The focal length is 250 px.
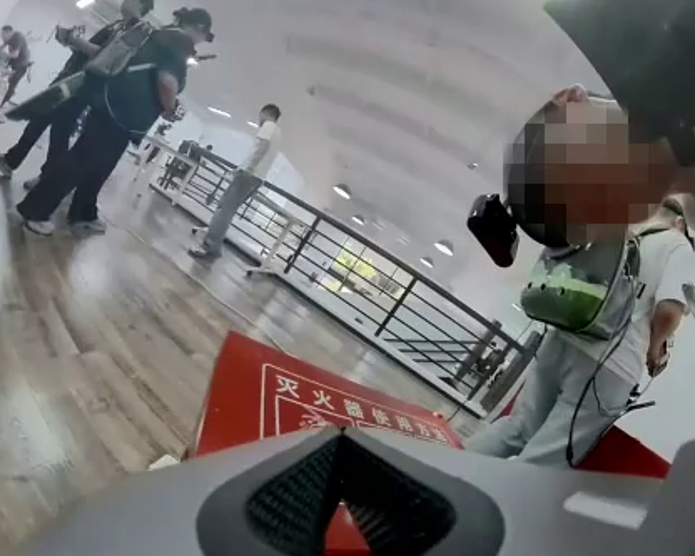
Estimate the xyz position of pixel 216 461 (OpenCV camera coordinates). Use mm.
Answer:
(-42, 58, 62)

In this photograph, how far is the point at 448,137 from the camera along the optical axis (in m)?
3.796

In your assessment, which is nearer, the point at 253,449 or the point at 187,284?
the point at 253,449

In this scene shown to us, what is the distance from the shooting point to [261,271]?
2813mm

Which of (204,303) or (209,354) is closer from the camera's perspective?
(209,354)

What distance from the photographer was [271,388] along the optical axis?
19.3cm

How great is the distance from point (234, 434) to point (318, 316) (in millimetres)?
2661

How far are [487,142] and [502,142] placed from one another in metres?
0.234

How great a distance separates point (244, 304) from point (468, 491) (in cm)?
193.6

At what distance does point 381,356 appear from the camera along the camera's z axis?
2828 millimetres

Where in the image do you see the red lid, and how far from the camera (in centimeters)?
(306, 403), 20.2 centimeters

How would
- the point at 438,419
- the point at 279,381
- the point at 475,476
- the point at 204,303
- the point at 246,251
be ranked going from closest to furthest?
the point at 475,476, the point at 279,381, the point at 438,419, the point at 204,303, the point at 246,251

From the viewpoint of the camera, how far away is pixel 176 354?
86.7 centimetres

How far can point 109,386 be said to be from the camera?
20.94 inches

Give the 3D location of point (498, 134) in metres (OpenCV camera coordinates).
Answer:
(2.266, -2.209, 3.300)

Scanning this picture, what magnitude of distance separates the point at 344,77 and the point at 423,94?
1.351 metres

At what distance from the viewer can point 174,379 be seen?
2.441 ft

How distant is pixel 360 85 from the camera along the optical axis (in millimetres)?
3760
